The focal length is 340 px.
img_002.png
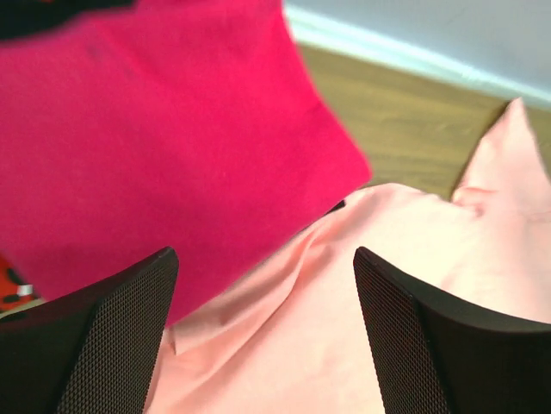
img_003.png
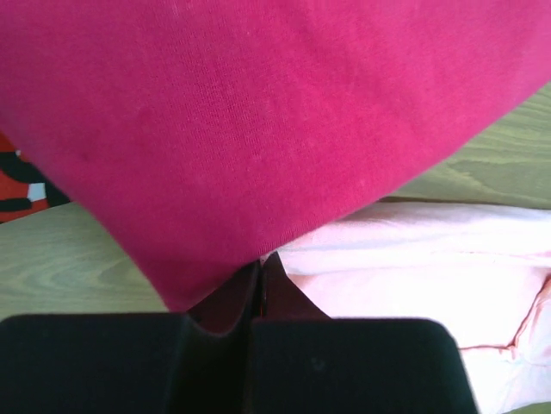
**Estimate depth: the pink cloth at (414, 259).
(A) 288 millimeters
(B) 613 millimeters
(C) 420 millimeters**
A

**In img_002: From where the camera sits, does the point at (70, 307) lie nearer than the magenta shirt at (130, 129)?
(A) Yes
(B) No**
A

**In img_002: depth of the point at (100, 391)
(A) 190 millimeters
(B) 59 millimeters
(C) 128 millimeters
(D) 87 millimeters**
D

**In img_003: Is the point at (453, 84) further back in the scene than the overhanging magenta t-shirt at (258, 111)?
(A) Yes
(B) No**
A

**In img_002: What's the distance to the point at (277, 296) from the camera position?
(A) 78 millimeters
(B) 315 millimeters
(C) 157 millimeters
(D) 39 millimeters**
B

